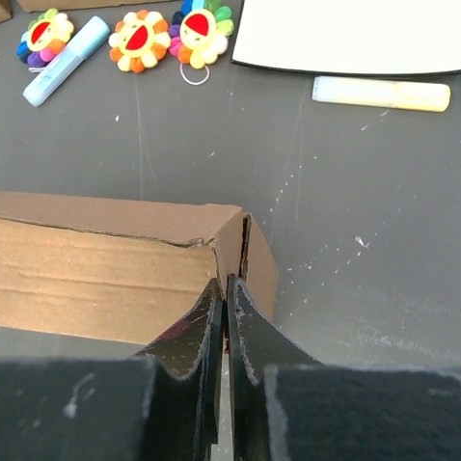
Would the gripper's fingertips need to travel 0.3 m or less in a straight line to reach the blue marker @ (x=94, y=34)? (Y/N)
N
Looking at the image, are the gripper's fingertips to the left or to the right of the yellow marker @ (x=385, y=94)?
left
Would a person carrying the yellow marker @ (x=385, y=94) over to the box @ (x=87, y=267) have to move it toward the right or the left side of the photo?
left
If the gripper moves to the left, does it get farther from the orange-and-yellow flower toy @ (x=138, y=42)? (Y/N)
N
